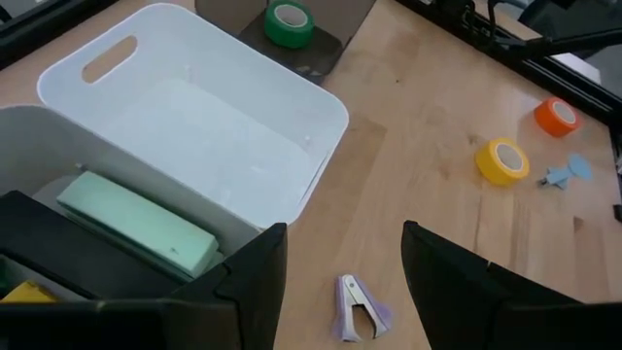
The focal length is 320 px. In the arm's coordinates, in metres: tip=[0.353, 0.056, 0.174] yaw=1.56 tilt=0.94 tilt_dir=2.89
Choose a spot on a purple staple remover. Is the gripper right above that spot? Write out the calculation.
Purple staple remover: pixel (353, 293)
Where the gripper would land: (258, 310)
Offset right in the picture ≈ 0.077 m
Offset up in the picture ≈ 0.015 m
Picture right, in the arm's axes = (cos(yaw), sin(yaw)) = (cos(1.56), sin(1.56)) = (0.011, 1.000)
Picture up, in the arm's axes = (-sin(yaw), cos(yaw)) = (-1.000, 0.011)
Move = offset right × picture right + offset up × picture up = 0.077 × (0.011, 1.000) + 0.015 × (-1.000, 0.011) = (-0.014, 0.077) m
Goal = tip + move = (0.353, 0.056) + (-0.014, 0.077) = (0.339, 0.133) m
Length of the move = √((-0.014)² + 0.077²) = 0.078 m
Lined up (within 0.02 m)? 0.078 ≥ 0.02, so no
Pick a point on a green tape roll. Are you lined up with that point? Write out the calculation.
Green tape roll: pixel (290, 24)
Where the gripper would land: (258, 310)
Offset right in the picture ≈ 0.002 m
Offset up in the picture ≈ 0.319 m
Picture right, in the arm's axes = (cos(yaw), sin(yaw)) = (cos(1.56), sin(1.56)) = (0.011, 1.000)
Picture up, in the arm's axes = (-sin(yaw), cos(yaw)) = (-1.000, 0.011)
Move = offset right × picture right + offset up × picture up = 0.002 × (0.011, 1.000) + 0.319 × (-1.000, 0.011) = (-0.319, 0.006) m
Goal = tip + move = (0.353, 0.056) + (-0.319, 0.006) = (0.034, 0.062) m
Length of the move = √((-0.319)² + 0.006²) = 0.319 m
Lined up (within 0.02 m)? 0.319 ≥ 0.02, so no
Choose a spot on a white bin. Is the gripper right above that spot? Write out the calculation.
White bin: pixel (224, 122)
Where the gripper would land: (258, 310)
Offset right in the picture ≈ -0.053 m
Offset up in the picture ≈ 0.174 m
Picture right, in the arm's axes = (cos(yaw), sin(yaw)) = (cos(1.56), sin(1.56)) = (0.011, 1.000)
Picture up, in the arm's axes = (-sin(yaw), cos(yaw)) = (-1.000, 0.011)
Move = offset right × picture right + offset up × picture up = -0.053 × (0.011, 1.000) + 0.174 × (-1.000, 0.011) = (-0.175, -0.051) m
Goal = tip + move = (0.353, 0.056) + (-0.175, -0.051) = (0.178, 0.005) m
Length of the move = √((-0.175)² + (-0.051)²) = 0.182 m
Lined up (within 0.02 m)? 0.182 ≥ 0.02, so no
